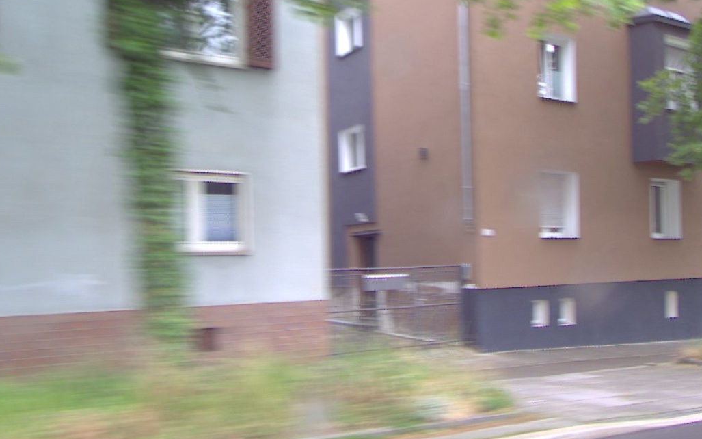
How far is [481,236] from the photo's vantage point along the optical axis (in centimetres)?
1483

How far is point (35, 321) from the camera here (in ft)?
32.6

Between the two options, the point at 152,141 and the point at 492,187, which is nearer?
the point at 152,141

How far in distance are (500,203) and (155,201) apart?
10.4 metres

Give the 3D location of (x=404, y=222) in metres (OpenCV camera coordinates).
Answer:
(1.32, 0.09, 16.89)

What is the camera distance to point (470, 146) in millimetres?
14907

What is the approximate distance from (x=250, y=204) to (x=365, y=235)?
727cm

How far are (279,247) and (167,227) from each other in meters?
6.28

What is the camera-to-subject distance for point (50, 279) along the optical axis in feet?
33.2

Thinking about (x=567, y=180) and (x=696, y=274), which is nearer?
(x=567, y=180)

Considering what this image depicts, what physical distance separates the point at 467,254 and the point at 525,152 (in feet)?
9.07

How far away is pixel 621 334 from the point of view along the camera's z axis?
1735 centimetres

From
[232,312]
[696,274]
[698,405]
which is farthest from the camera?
[696,274]

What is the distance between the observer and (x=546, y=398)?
25.0 feet

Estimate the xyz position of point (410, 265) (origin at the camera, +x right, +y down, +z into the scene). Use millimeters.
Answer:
(1261, 949, 14434)

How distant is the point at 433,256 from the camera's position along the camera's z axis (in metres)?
15.9

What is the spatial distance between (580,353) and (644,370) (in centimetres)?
342

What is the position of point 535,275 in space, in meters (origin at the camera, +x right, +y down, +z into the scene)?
(4.26, 1.25, 15.67)

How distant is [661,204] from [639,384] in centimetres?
1165

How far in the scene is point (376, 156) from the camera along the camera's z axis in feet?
58.8

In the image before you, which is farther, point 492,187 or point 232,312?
point 492,187

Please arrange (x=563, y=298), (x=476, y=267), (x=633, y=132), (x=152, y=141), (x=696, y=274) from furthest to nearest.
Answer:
(x=696, y=274)
(x=633, y=132)
(x=563, y=298)
(x=476, y=267)
(x=152, y=141)

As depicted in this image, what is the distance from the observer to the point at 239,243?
11977mm
